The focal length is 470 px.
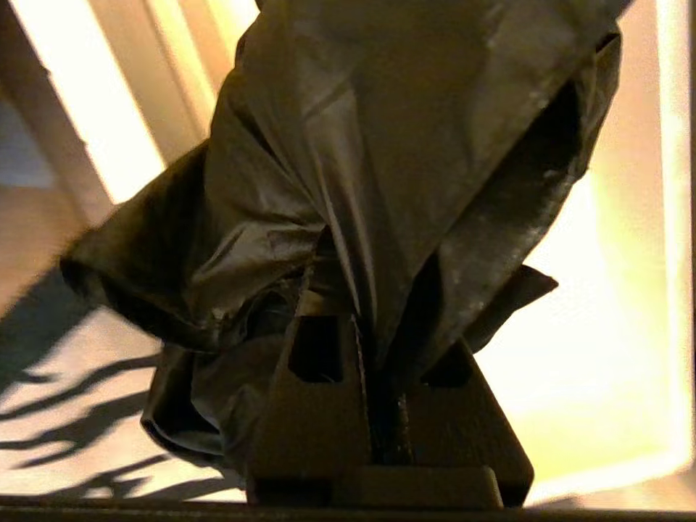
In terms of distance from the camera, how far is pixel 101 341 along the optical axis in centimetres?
63.1

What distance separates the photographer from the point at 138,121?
0.149 metres

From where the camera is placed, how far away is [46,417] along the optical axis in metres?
0.671

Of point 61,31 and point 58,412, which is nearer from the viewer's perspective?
point 61,31

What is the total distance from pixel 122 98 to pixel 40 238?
0.531m

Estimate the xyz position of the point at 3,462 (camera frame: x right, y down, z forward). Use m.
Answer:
(-0.545, 0.319, 0.696)

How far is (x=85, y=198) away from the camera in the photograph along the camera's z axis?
1.824 feet

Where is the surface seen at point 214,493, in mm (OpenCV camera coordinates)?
(-220, 383, 750)

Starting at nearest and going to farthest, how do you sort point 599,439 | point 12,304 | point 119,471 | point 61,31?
point 61,31 < point 599,439 < point 12,304 < point 119,471

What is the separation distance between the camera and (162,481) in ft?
2.421

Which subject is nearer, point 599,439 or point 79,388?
point 599,439

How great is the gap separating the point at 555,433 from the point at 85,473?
721 mm

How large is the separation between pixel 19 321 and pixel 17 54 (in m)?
0.345

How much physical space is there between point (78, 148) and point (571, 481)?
589 millimetres

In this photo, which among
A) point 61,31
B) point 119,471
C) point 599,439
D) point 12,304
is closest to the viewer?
point 61,31

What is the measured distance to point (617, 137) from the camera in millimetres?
246

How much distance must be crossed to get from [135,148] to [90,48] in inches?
1.26

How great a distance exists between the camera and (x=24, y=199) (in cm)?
54.8

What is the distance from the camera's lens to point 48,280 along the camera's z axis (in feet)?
1.935

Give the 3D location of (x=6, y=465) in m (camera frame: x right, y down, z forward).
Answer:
(-0.542, 0.326, 0.699)

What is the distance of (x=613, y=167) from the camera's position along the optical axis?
0.251 metres

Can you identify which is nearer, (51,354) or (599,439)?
(599,439)

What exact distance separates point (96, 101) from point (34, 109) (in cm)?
48.1
